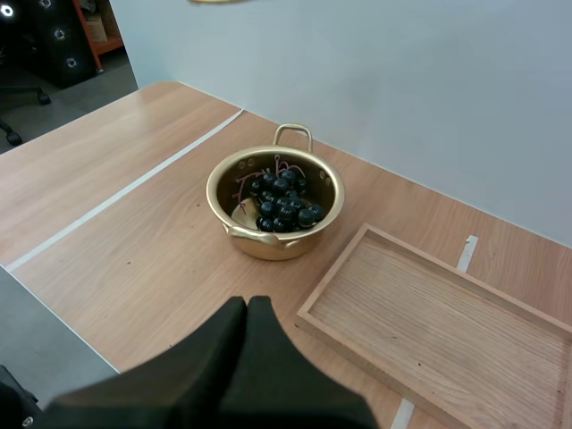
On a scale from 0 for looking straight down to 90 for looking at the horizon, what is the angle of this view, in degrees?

43 deg

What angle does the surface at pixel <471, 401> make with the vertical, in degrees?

90 deg

